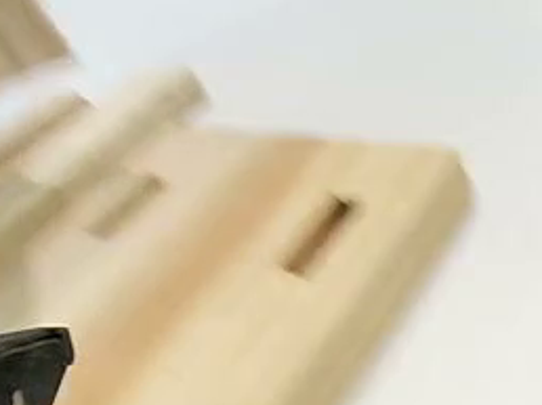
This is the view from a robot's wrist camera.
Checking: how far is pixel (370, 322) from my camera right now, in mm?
Around 174 mm

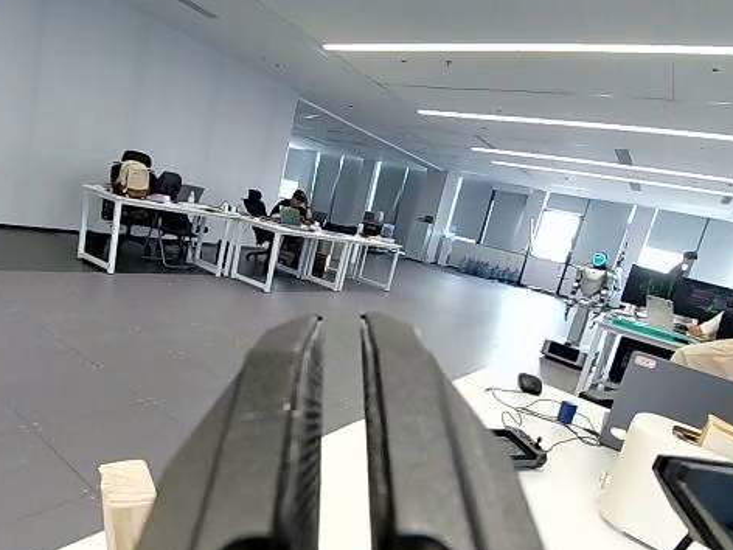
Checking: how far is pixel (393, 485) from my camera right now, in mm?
Around 60 mm

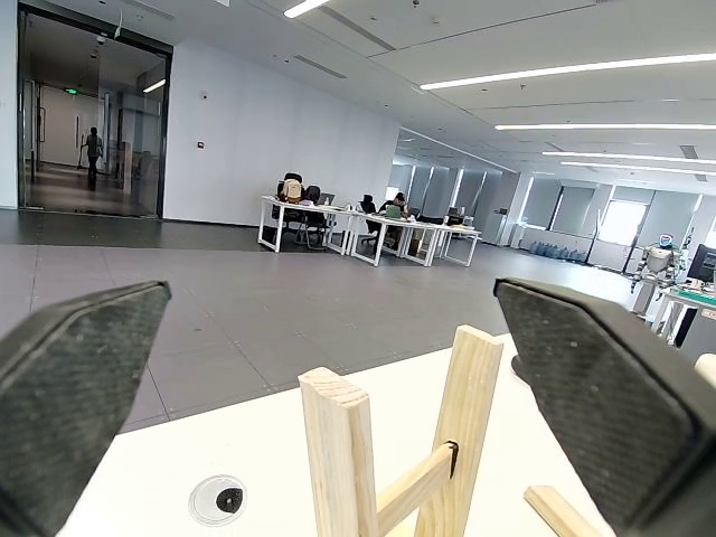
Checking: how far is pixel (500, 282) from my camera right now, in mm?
Around 97 mm

